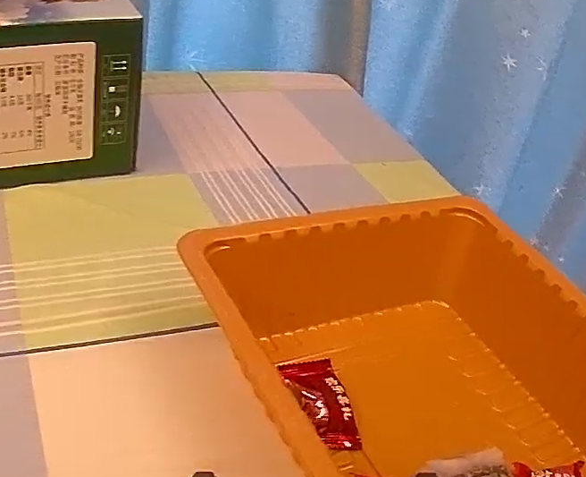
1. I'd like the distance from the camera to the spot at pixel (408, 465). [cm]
32.8
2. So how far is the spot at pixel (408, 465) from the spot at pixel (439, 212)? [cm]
17.0
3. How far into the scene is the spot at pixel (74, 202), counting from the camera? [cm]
47.4
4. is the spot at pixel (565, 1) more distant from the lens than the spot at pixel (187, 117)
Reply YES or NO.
YES
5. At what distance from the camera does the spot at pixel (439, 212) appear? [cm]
42.6
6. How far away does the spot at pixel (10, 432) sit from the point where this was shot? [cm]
30.3
